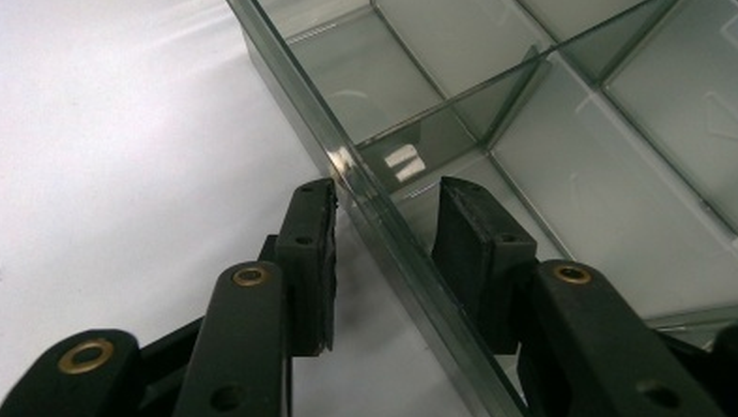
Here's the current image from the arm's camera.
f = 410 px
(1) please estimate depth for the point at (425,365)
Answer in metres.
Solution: 0.103 m
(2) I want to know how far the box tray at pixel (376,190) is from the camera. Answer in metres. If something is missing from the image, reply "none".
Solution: 0.072 m
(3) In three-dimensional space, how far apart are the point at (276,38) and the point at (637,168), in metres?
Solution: 0.077 m
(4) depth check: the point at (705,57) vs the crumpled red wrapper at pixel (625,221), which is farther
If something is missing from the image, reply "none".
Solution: none
